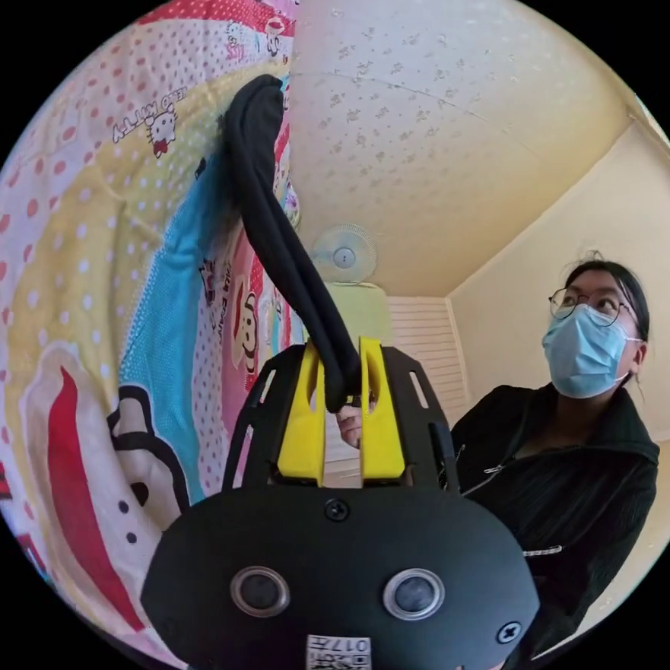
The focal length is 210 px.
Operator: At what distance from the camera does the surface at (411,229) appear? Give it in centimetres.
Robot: 183.0 cm
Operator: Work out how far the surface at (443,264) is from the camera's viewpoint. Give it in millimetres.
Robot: 2428 mm
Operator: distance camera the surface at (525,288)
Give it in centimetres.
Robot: 187.4 cm
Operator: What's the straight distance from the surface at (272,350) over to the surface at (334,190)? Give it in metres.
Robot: 1.291 m
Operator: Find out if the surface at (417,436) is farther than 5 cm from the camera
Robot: yes
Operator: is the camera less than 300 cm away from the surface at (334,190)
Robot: yes
